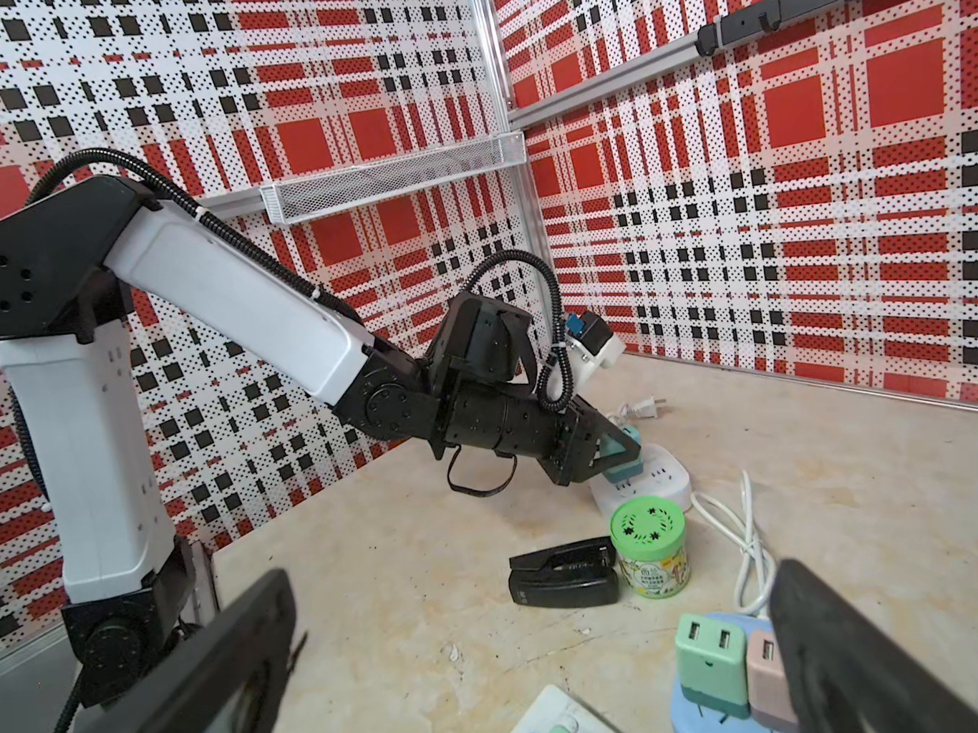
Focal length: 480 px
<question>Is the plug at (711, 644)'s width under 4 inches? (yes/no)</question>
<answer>Yes.</answer>
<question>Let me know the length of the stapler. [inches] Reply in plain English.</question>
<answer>close to 3.9 inches</answer>
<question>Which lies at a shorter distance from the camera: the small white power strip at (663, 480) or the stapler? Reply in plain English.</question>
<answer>The closer one is the stapler.</answer>
